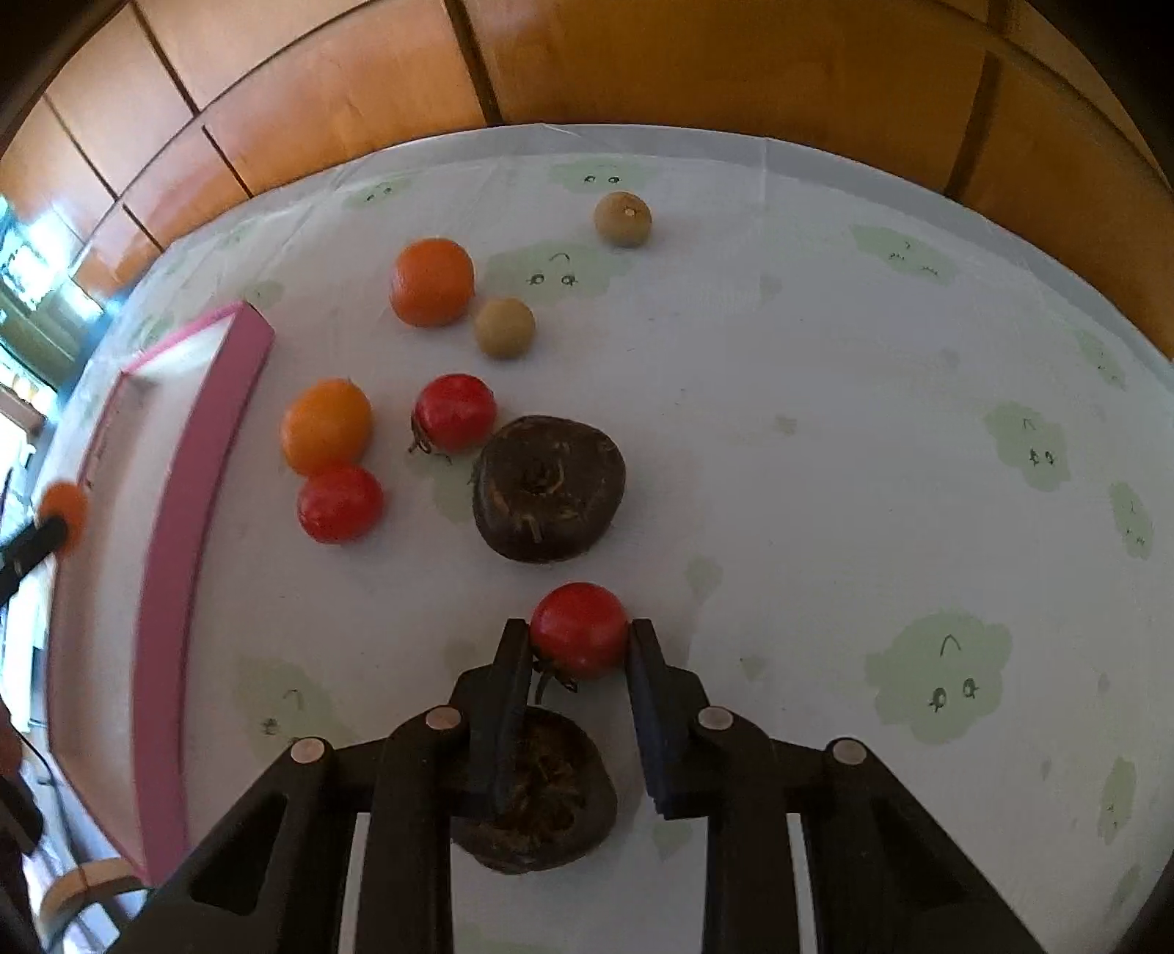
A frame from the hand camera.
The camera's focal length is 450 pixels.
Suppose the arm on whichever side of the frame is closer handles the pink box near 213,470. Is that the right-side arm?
No
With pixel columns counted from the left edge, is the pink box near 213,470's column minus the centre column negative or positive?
Negative
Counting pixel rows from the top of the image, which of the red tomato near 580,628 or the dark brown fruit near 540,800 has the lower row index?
The red tomato
